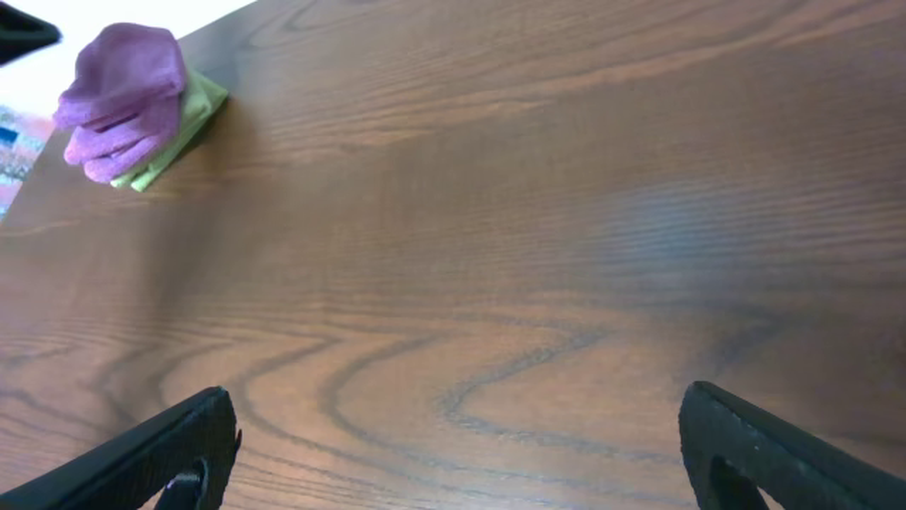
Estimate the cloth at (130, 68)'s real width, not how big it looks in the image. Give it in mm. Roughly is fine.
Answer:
about 143 millimeters
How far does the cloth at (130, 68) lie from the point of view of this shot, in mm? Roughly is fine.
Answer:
about 537 millimeters
